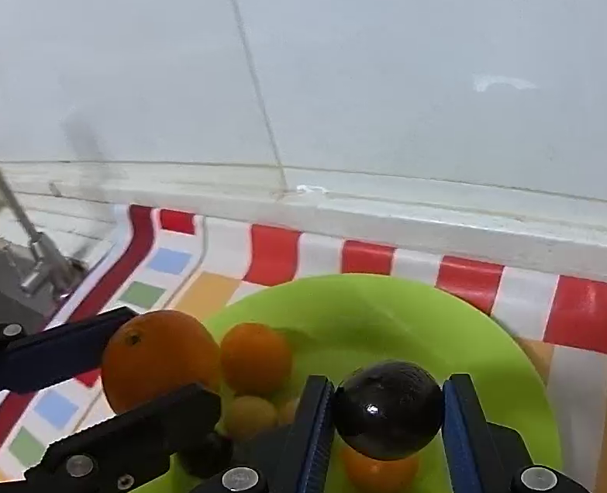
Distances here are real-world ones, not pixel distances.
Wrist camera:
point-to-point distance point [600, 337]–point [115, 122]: 38.4 centimeters.
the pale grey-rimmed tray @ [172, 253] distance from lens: Not in frame.
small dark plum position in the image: [389, 411]
